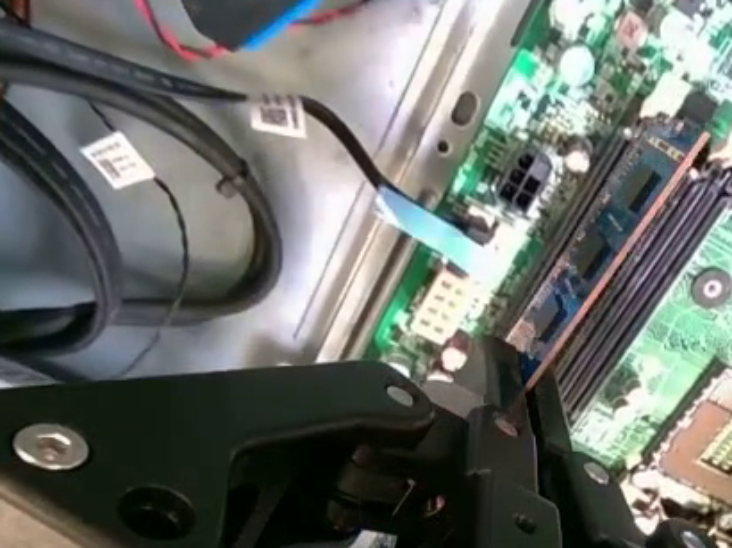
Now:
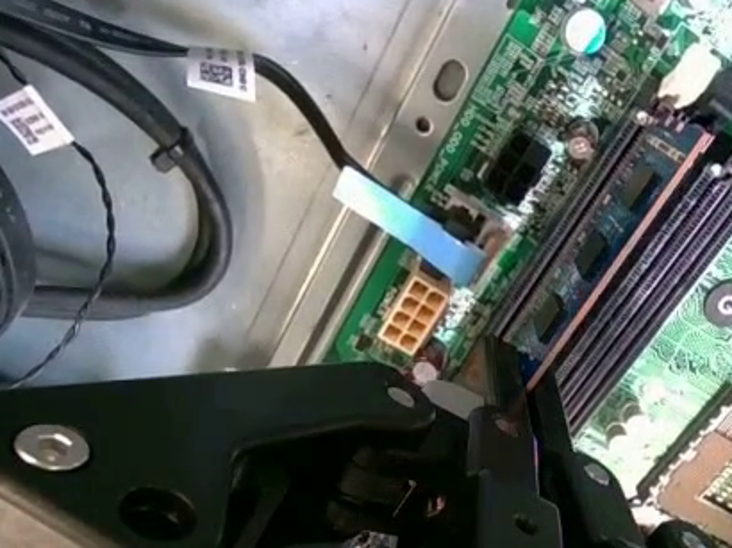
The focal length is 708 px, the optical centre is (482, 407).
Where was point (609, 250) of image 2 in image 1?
[610, 246]
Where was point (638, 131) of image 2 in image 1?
[625, 145]
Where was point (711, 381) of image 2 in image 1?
[702, 356]
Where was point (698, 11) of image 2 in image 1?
[671, 43]
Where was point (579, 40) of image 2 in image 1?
[572, 71]
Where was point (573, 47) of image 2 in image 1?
[568, 78]
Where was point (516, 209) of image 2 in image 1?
[525, 215]
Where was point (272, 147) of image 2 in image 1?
[317, 172]
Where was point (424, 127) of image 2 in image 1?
[444, 149]
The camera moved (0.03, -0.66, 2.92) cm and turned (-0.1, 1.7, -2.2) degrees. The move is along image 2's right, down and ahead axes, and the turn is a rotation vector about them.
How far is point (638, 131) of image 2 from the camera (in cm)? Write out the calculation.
Same point in image 1: (625, 145)
Lens distortion: small
Corrected for the turn = (625, 145) rotated by (0.1, -1.7, 2.2) degrees = (613, 150)
Parallax in x = 613 - 638 = -25 px
Pixels from centre = 613 - 482 = 131 px
Depth = (focal length * move right - pixels from centre * move ahead) / parallax = (708 * 0.03 - 131 * 2.92) / (-25) = (21.24 - 382.52) / (-25) = -361.28 / (-25) = 14.5 cm
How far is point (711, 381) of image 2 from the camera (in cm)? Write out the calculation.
Same point in image 1: (702, 356)
Lens distortion: small
Corrected for the turn = (702, 356) rotated by (0.1, -1.7, 2.2) degrees = (681, 363)
Parallax in x = 681 - 711 = -30 px
Pixels from centre = 681 - 482 = 199 px
Depth = (focal length * move right - pixels from centre * move ahead) / parallax = (708 * 0.03 - 199 * 2.92) / (-30) = (21.24 - 581.08) / (-30) = -559.84 / (-30) = 18.7 cm
